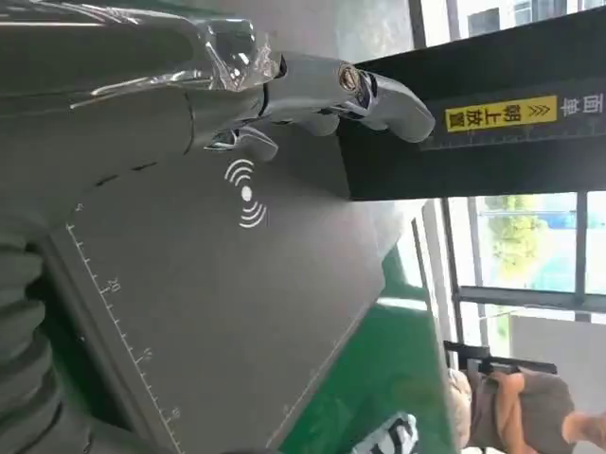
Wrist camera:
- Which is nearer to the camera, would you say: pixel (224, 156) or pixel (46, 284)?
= pixel (46, 284)
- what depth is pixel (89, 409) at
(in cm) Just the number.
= 25.3
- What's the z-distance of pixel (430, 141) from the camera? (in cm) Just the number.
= 40.6
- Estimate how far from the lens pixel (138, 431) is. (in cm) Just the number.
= 25.8
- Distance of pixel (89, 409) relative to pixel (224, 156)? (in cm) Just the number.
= 19.4
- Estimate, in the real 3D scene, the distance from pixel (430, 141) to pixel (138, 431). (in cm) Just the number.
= 34.9
